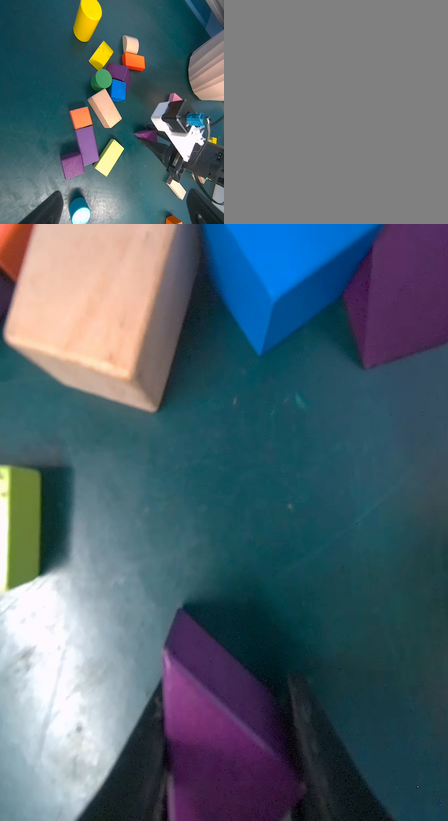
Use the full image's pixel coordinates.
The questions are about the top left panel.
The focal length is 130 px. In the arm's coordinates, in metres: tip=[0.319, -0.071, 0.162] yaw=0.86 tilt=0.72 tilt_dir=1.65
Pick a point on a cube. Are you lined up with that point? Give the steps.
Cube: at (72, 164)
Going straight down, the gripper lands at: (83, 157)
Gap right in the picture ≈ -0.016 m
Gap up in the picture ≈ -0.009 m
Picture right, in the arm's axes = (cos(yaw), sin(yaw)) = (cos(0.86), sin(0.86)) = (0.652, 0.758)
Picture up, in the arm's axes = (-sin(yaw), cos(yaw)) = (-0.758, 0.652)
Move = gap right × picture right + gap up × picture up = -0.016 × (0.652, 0.758) + (-0.009) × (-0.758, 0.652) = (-0.004, -0.018) m
New position = tip + move = (0.319, -0.071) + (-0.004, -0.018) = (0.315, -0.089) m
Length of the move = √((-0.004)² + (-0.018)²) = 0.018 m
Lined up (within 0.02 m)? 0.018 < 0.02, so yes
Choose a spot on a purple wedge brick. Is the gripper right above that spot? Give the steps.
Purple wedge brick: at (147, 134)
Going straight down, the gripper lands at: (83, 157)
Gap right in the picture ≈ 0.132 m
Gap up in the picture ≈ 0.027 m
Picture right, in the arm's axes = (cos(yaw), sin(yaw)) = (cos(0.86), sin(0.86)) = (0.652, 0.758)
Picture up, in the arm's axes = (-sin(yaw), cos(yaw)) = (-0.758, 0.652)
Move = gap right × picture right + gap up × picture up = 0.132 × (0.652, 0.758) + 0.027 × (-0.758, 0.652) = (0.066, 0.118) m
New position = tip + move = (0.319, -0.071) + (0.066, 0.118) = (0.385, 0.047) m
Length of the move = √(0.066² + 0.118²) = 0.135 m
Lined up (within 0.02 m)? 0.135 ≥ 0.02, so no
